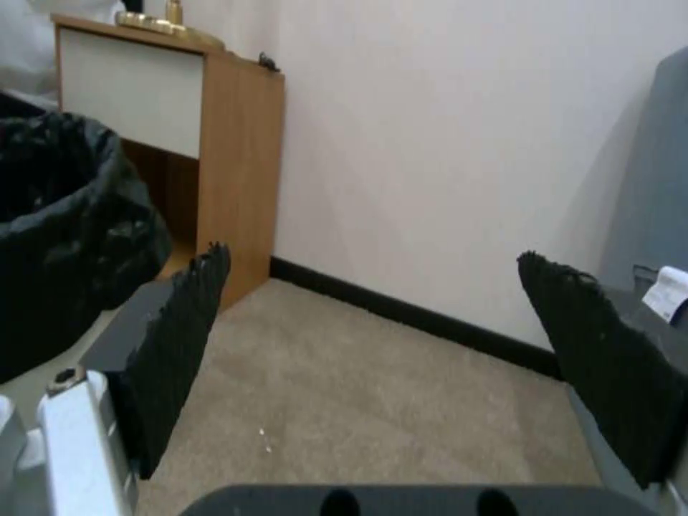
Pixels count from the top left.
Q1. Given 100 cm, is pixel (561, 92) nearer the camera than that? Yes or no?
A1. yes

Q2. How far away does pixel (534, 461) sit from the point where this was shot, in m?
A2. That's 0.626 m.

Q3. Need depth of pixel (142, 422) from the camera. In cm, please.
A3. About 7.6 cm from the camera.

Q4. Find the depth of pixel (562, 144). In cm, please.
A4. About 79.8 cm.

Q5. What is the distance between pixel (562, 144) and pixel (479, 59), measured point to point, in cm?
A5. They're about 24.2 cm apart.

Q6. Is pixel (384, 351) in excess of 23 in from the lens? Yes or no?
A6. yes

